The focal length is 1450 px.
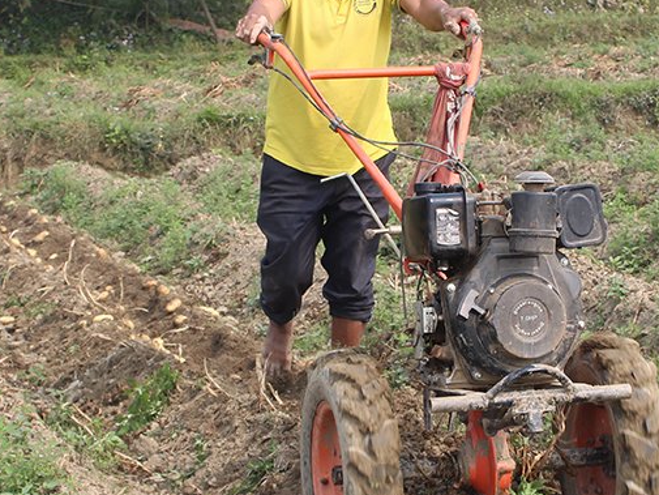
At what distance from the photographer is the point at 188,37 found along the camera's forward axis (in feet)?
59.5

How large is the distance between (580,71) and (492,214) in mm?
10941

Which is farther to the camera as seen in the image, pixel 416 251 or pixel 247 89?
pixel 247 89

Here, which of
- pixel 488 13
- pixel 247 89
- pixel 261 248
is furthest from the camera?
pixel 488 13

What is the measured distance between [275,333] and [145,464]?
759mm

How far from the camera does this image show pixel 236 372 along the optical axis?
649cm

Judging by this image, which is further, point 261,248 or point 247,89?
point 247,89

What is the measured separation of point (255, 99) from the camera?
13.4m

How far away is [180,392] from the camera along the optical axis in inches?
251

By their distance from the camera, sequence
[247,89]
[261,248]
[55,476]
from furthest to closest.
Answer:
[247,89]
[261,248]
[55,476]

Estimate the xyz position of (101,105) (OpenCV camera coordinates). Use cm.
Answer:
(-212, -132, 1369)

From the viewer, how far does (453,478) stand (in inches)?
199

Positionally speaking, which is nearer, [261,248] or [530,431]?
[530,431]

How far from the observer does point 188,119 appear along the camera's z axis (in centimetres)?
1246

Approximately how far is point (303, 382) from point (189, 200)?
432 centimetres

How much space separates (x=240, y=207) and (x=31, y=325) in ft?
8.01

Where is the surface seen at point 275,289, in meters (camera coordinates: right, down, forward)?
(-0.21, 0.16, 5.69)

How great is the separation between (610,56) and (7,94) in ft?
21.2

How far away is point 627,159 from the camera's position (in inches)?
416

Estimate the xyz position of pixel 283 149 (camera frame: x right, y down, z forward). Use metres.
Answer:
(-0.17, -0.36, 5.39)

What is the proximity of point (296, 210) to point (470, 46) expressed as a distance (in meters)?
0.95

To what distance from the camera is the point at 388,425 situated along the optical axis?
436 centimetres

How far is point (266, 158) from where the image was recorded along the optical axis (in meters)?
5.48
